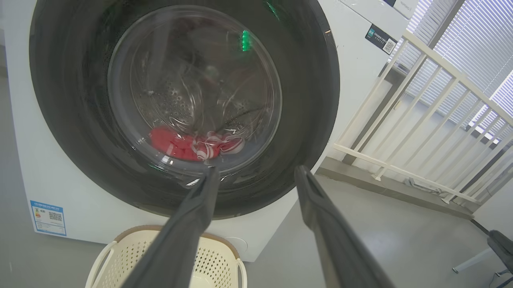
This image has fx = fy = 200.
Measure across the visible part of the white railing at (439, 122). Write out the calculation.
Actual size: about 95.0 cm
Edges: (401, 175), (470, 81)
Size in the image = sqrt((470 - 401)^2 + (175 - 81)^2) = 117 px
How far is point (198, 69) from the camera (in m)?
0.377
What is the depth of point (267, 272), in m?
0.666
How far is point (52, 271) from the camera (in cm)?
42.8
